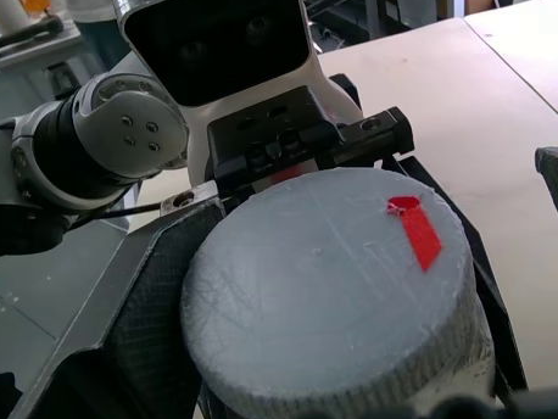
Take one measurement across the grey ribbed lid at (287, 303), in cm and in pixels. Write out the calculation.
Real size ≈ 4.6 cm
Opposite edges: (181, 321), (475, 274)
Size in pixels = √((475 − 181)² + (321 − 274)²) = 298 px
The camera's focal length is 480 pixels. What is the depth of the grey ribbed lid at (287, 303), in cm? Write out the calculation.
Depth = focal length × real size ÷ size in pixels = 480 × 4.6 ÷ 298 = 7.4 cm
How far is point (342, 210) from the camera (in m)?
0.09
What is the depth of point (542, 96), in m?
0.47
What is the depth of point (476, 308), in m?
0.08
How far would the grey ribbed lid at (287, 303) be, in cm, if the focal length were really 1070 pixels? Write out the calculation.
Depth = focal length × real size ÷ size in pixels = 1070 × 4.6 ÷ 298 = 16.5 cm
